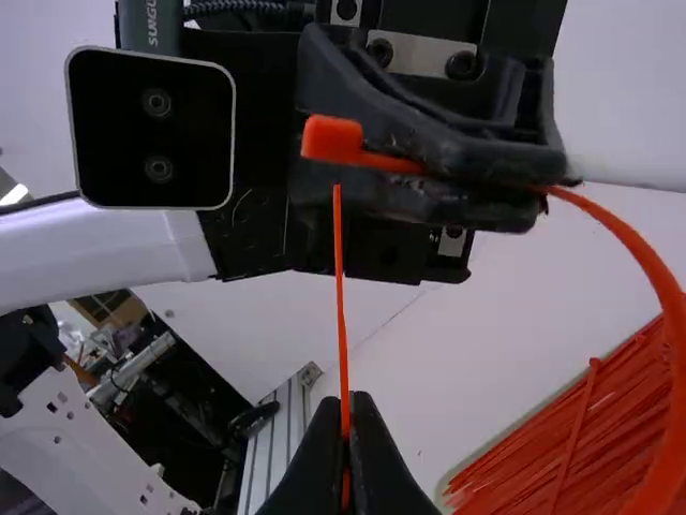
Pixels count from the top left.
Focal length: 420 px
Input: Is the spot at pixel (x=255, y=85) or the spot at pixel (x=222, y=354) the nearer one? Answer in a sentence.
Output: It looks like the spot at pixel (x=255, y=85) is nearer.
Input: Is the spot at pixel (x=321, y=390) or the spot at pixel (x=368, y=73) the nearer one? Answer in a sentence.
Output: It looks like the spot at pixel (x=368, y=73) is nearer.
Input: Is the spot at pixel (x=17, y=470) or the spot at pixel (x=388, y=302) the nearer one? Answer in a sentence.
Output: It looks like the spot at pixel (x=17, y=470) is nearer.
